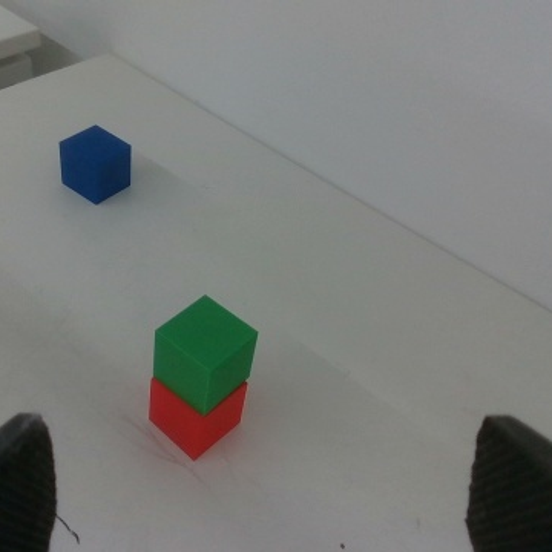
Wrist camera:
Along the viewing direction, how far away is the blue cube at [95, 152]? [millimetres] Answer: 674 mm
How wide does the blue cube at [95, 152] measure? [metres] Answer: 0.066 m
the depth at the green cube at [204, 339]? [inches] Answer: 18.1 in
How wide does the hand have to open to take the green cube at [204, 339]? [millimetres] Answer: 70 mm
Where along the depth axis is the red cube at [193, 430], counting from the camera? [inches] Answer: 19.5 in
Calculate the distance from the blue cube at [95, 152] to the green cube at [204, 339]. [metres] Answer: 0.292 m
